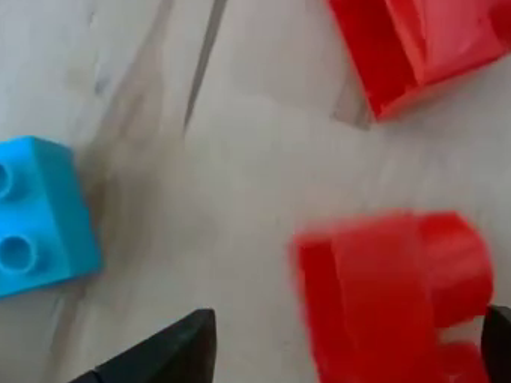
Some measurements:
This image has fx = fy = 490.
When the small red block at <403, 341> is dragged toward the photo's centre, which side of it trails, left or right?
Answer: right
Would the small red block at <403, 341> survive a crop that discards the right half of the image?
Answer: no
